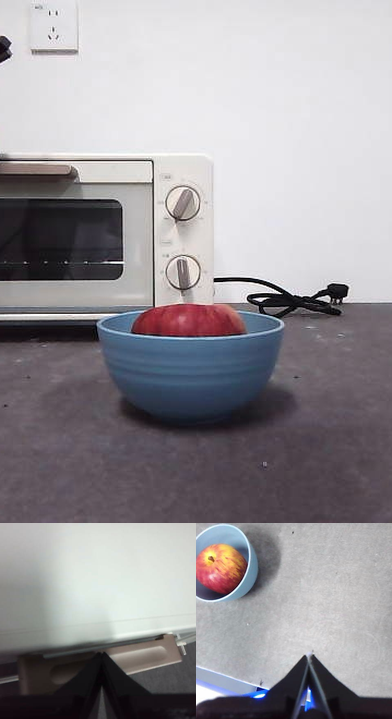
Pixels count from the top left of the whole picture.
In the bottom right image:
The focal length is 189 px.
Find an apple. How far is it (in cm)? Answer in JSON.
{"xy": [220, 569], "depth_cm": 27.2}
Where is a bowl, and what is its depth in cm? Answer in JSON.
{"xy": [251, 569], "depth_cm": 27.5}
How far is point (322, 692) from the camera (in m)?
0.082
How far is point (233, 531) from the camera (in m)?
0.290
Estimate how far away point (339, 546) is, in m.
0.292
